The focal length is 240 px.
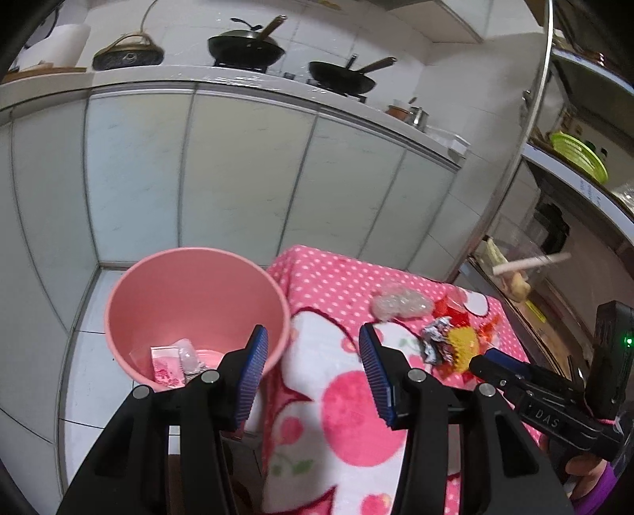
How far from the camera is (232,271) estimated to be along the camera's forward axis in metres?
0.340

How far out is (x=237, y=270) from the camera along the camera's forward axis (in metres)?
0.337

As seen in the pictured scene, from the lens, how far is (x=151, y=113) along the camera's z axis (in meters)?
0.486

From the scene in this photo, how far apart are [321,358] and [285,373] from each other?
0.139 feet

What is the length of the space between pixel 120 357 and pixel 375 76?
1598 millimetres

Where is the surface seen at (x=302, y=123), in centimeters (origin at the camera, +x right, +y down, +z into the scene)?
(-4.1, -46.1, 67.9)

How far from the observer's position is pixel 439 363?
28.7 cm

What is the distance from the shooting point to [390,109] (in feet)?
3.752

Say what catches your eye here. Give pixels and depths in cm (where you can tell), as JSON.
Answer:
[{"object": "pink bin", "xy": [190, 301], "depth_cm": 35.1}, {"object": "pink polka-dot cloth", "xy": [337, 285], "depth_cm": 36.2}, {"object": "foil wrapper", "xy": [436, 341], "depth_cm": 28.7}, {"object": "metal rack", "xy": [581, 184]}]

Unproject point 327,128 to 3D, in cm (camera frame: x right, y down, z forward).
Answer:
(3.9, -46.2, 71.3)

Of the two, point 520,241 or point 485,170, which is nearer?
point 520,241

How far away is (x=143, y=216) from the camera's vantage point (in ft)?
2.239

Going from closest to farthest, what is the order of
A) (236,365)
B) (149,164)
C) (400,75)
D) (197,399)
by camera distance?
(197,399), (236,365), (149,164), (400,75)

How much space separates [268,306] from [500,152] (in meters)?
1.141

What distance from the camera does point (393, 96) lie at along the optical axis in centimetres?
117.2

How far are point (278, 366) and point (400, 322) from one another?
19.3cm

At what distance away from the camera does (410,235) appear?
1.179m

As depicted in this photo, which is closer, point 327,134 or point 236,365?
point 236,365
